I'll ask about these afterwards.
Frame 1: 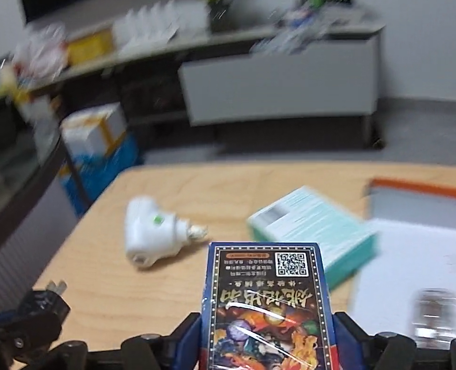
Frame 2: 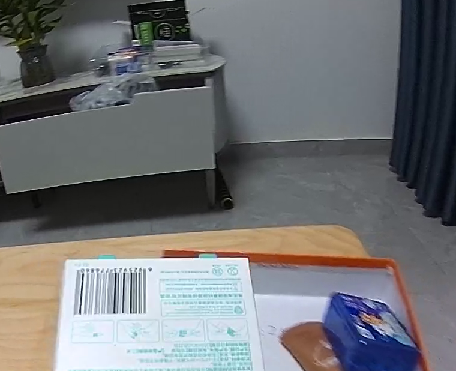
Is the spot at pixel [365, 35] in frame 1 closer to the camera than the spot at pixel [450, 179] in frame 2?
yes
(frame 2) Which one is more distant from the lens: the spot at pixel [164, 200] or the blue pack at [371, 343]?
the spot at pixel [164, 200]
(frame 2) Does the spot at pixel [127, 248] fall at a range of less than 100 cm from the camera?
yes
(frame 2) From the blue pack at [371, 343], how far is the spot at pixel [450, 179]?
around 120.0 cm
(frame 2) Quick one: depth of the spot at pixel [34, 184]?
around 119.0 cm
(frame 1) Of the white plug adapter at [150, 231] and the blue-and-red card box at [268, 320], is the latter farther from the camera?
no
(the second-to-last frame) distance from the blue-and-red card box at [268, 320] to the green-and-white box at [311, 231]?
around 19.6 cm
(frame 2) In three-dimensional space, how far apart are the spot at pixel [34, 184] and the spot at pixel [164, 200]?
around 45.8 cm
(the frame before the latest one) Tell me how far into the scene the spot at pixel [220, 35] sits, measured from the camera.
around 120.4 cm
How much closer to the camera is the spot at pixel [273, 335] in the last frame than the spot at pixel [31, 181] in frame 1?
6.7 cm
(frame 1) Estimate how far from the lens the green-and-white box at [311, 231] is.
around 29.7 cm
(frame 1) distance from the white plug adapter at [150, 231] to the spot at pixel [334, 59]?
around 89.7 cm
